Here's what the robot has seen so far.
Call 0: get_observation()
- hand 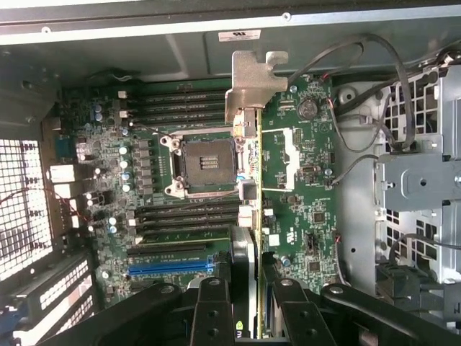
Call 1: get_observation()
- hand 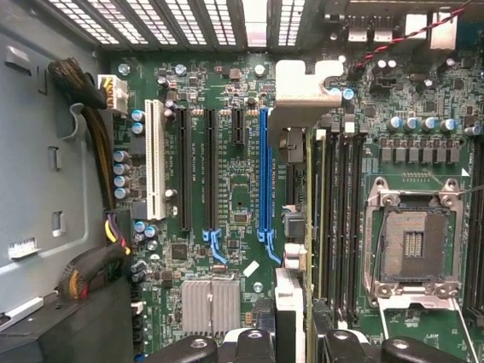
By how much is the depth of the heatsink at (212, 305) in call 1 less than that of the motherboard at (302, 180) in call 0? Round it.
0.06 metres
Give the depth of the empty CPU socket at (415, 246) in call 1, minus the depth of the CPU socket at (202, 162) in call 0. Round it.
-0.05 metres
